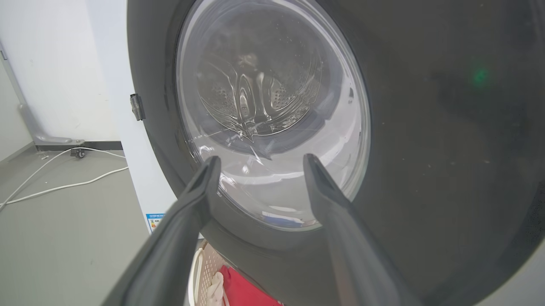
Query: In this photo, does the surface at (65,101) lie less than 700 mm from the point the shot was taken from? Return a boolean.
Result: False
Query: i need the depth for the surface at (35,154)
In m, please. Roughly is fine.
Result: 0.95 m
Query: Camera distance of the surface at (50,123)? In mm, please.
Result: 926 mm
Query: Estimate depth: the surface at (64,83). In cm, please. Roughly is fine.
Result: 86 cm
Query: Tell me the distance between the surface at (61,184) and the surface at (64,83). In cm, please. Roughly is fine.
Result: 43 cm
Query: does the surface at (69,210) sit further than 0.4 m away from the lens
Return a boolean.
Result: True
